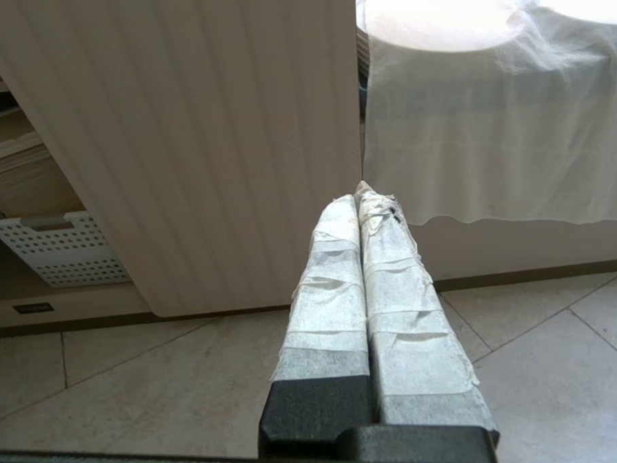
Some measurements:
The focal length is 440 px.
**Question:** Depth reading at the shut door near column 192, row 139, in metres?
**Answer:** 0.576

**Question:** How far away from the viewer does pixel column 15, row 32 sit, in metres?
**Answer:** 0.471

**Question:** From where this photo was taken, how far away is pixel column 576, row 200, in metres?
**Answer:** 0.671

